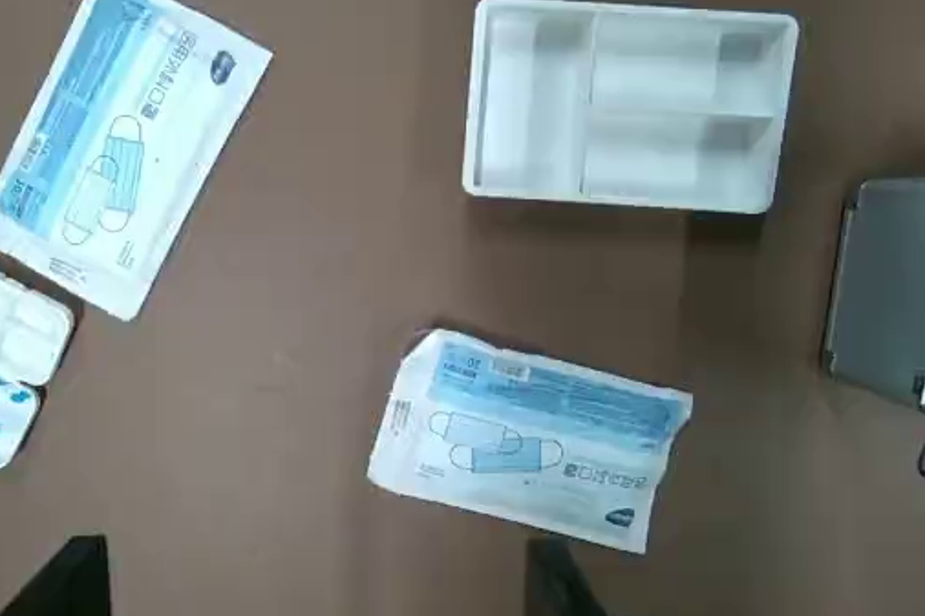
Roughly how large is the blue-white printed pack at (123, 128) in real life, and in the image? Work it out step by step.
True size ≈ 24.1 cm
Edges: (46, 275), (187, 8)
Size in pixels = √((187 − 46)² + (275 − 8)²) = 302 px
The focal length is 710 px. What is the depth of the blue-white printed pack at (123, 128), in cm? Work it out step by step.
Depth = focal length × true size / size in pixels = 710 × 24.1 / 302 = 56.7 cm
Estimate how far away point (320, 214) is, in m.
0.574
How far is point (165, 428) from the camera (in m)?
0.604
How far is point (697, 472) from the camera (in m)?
0.600
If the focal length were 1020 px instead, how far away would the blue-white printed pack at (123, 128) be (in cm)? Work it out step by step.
Depth = focal length × true size / size in pixels = 1020 × 24.1 / 302 = 81.4 cm
